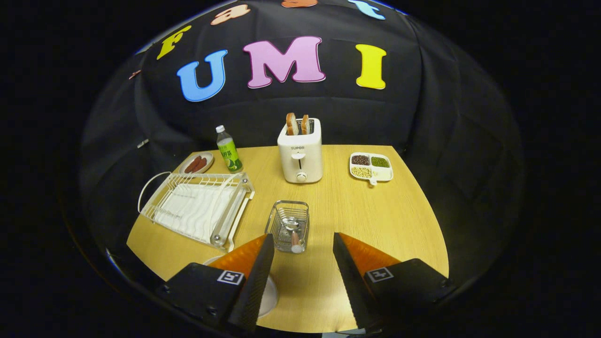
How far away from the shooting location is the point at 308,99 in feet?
2.046

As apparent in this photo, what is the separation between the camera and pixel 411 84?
1.721ft

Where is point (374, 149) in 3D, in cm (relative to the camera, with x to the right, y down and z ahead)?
(30.2, -12.4, 61.0)

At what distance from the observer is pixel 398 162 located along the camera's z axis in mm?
528

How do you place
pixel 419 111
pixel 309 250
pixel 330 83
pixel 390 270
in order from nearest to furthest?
pixel 390 270, pixel 309 250, pixel 330 83, pixel 419 111

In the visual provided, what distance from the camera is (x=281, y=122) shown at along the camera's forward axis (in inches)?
27.68

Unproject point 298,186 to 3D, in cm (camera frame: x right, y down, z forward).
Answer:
(-1.9, 3.9, 47.7)

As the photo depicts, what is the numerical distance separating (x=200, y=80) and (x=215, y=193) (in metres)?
0.675

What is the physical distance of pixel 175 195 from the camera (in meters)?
0.456

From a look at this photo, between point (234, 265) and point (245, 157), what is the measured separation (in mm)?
629

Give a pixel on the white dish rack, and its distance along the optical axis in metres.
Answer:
[197, 206], 0.411 metres

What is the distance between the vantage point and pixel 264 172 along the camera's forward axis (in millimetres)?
546

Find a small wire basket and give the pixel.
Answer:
(288, 224)

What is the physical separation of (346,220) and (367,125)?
0.599 metres

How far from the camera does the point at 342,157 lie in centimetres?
57.9

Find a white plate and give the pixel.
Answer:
(269, 295)

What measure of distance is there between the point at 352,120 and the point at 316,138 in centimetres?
41.1

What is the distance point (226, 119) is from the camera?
67.5 centimetres

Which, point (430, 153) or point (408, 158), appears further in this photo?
point (408, 158)

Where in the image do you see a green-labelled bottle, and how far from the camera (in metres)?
(228, 149), 0.491 metres

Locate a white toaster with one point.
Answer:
[300, 150]

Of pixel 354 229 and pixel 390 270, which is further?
pixel 354 229
